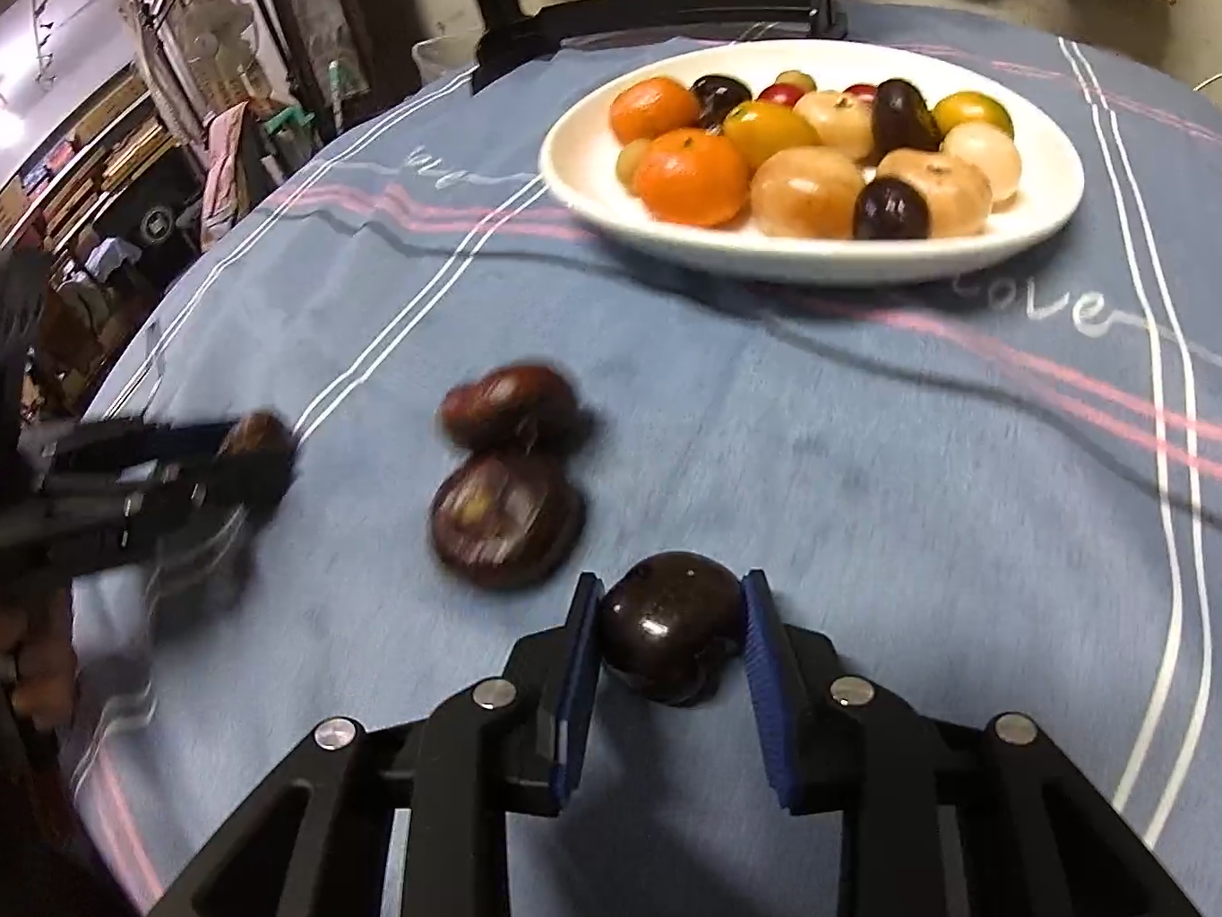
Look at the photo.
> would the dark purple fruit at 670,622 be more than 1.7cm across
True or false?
true
